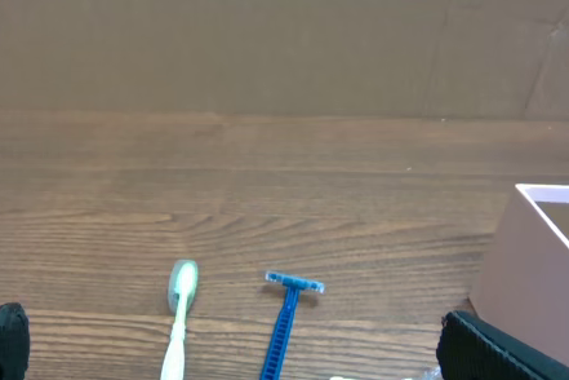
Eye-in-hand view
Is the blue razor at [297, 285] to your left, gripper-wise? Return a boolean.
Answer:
False
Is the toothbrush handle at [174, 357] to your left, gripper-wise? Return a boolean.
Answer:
True
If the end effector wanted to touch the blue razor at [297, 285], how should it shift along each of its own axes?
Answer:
Right: 4 centimetres, down: 14 centimetres and forward: 17 centimetres.
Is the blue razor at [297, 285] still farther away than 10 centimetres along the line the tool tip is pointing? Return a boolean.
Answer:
True
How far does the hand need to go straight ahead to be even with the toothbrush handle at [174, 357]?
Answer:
11 centimetres.
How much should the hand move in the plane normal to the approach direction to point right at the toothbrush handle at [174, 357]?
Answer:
Left: 4 centimetres and down: 14 centimetres.
